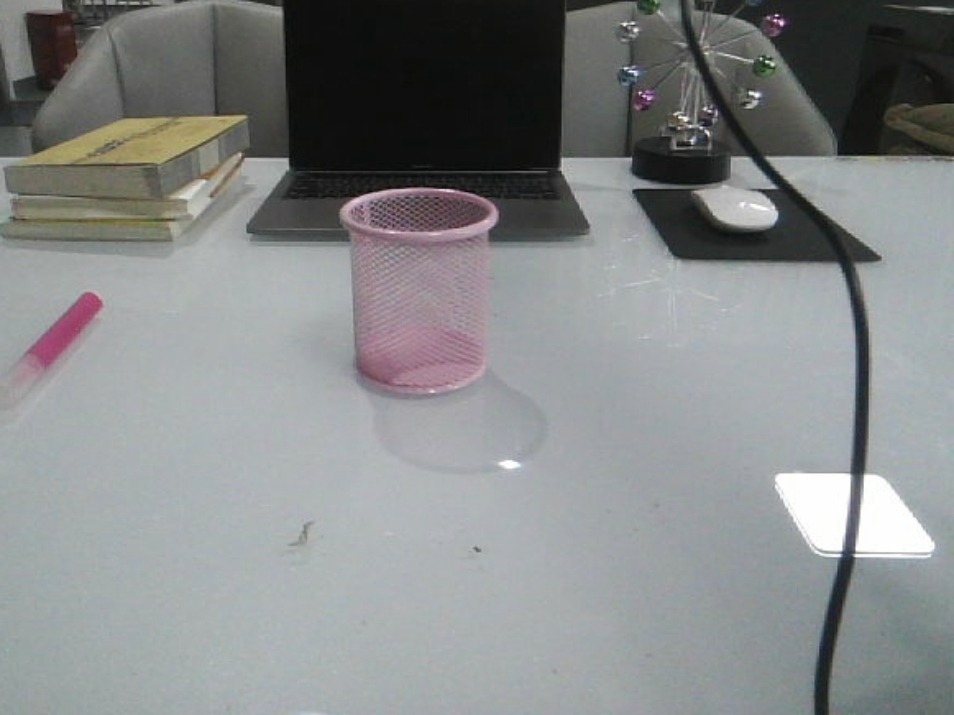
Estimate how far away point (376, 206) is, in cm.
49.3
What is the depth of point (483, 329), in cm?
47.0
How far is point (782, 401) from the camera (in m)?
0.459
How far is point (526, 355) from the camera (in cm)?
51.6
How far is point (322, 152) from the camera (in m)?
0.893
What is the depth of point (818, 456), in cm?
40.8
